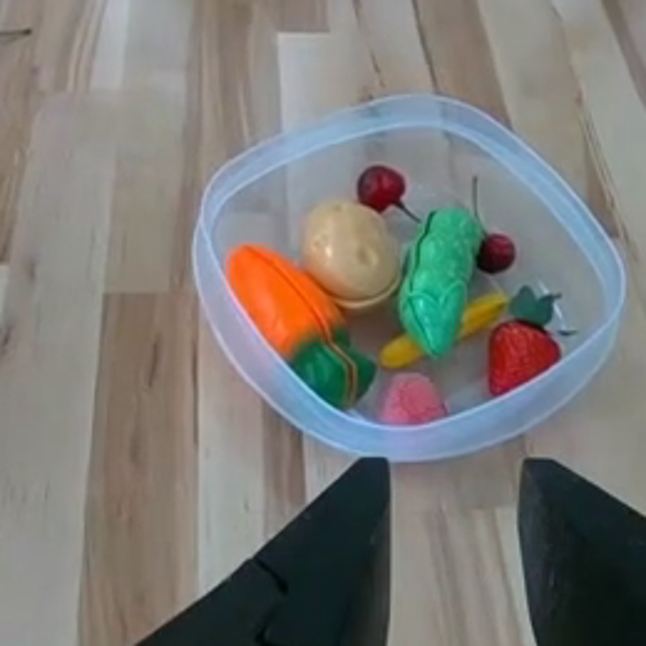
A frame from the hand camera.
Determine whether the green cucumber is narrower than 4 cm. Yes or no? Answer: Yes.
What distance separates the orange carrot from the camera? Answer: 33.5 cm.
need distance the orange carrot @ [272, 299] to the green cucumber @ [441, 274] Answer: 7.3 cm.
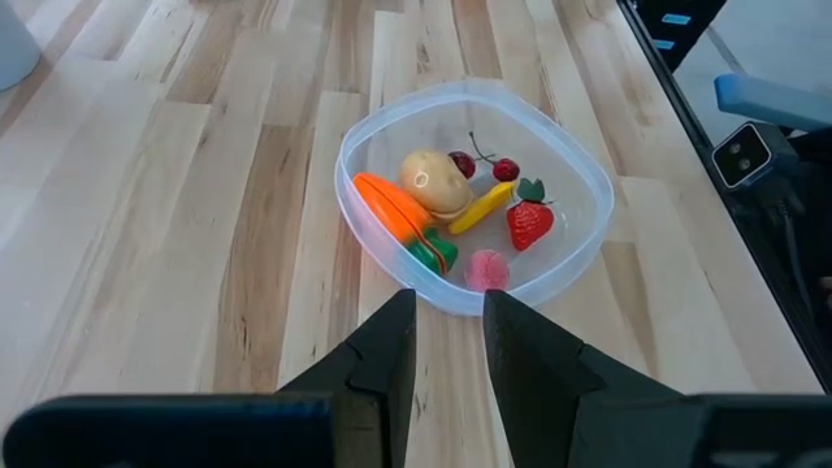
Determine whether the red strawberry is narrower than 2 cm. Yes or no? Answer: No.
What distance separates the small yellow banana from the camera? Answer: 31.3 cm.
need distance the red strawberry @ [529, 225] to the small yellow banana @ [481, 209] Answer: 3.7 cm.
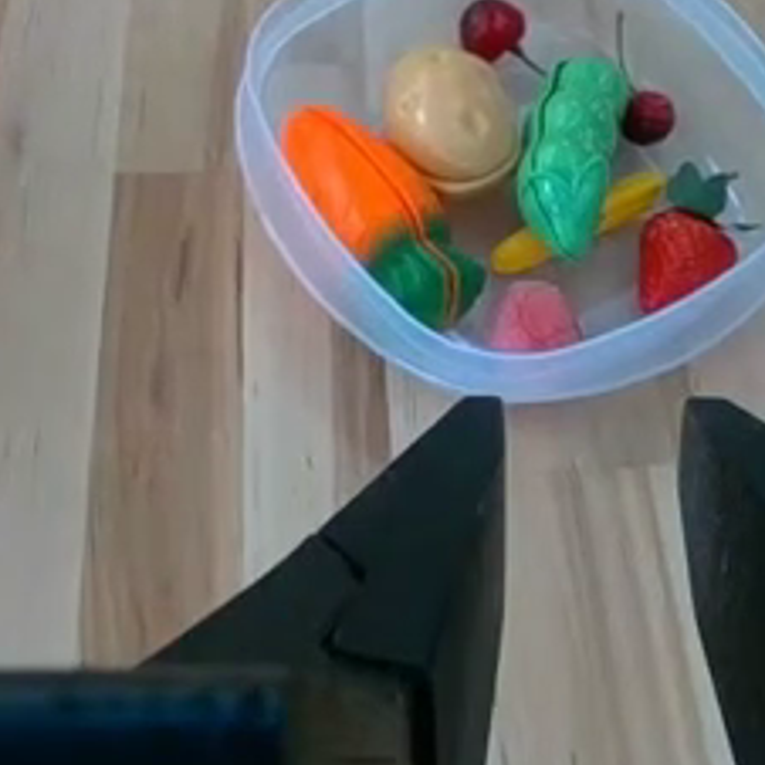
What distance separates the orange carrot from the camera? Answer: 33.7 cm.
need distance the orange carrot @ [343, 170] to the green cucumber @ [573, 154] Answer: 7.2 cm.
